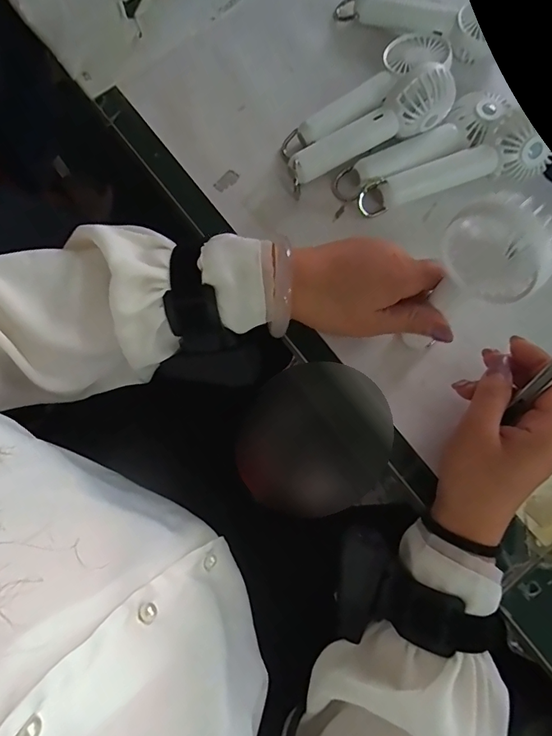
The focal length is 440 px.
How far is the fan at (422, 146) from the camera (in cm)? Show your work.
Edge pixels: (340, 199), (505, 99)
Actual size ~ 16.5 cm
Size in the image = sqrt((505 - 340)**2 + (199 - 99)**2) = 193 px
Distance = focal length * actual size / size in the image = 440 * 16.5 / 193 = 37.6 cm
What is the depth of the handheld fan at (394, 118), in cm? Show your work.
Edge pixels: (295, 187), (452, 75)
Actual size ~ 16.1 cm
Size in the image = sqrt((452 - 295)**2 + (187 - 75)**2) = 193 px
Distance = focal length * actual size / size in the image = 440 * 16.1 / 193 = 36.7 cm
